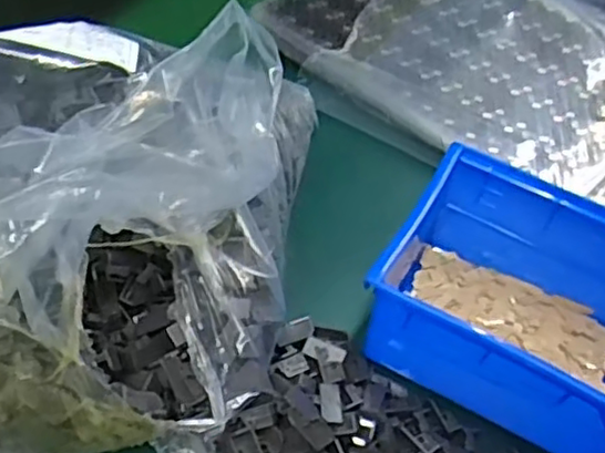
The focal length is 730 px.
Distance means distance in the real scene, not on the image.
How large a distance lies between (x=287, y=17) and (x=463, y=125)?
0.484 feet

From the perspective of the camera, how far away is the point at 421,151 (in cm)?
45.9

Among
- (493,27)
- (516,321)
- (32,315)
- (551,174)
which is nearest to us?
(32,315)

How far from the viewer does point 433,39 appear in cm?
52.9

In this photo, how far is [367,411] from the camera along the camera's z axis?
33.1 cm

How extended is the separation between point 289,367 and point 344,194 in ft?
0.450

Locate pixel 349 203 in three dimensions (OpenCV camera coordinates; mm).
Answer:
(28, -13, 450)

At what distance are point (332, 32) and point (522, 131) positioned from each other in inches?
5.76

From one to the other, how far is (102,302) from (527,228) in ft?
0.722

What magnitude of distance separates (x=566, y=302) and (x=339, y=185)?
14.9cm

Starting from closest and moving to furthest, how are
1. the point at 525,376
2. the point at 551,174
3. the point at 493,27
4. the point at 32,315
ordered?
the point at 32,315
the point at 525,376
the point at 551,174
the point at 493,27

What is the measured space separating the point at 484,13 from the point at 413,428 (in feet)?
1.103

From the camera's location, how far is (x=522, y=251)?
398mm

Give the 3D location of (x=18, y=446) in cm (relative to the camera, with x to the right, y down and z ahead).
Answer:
(-11.7, 9.0, 28.5)

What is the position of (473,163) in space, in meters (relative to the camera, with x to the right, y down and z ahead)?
(0.085, -0.030, 0.373)

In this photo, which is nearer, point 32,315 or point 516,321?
point 32,315

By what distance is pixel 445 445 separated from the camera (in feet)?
1.093

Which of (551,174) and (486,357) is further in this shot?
(551,174)

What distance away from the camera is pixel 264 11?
20.66 inches

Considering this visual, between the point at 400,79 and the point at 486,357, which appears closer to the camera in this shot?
the point at 486,357

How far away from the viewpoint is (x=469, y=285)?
1.320 ft

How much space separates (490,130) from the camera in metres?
0.475

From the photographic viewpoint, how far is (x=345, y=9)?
54.2 centimetres
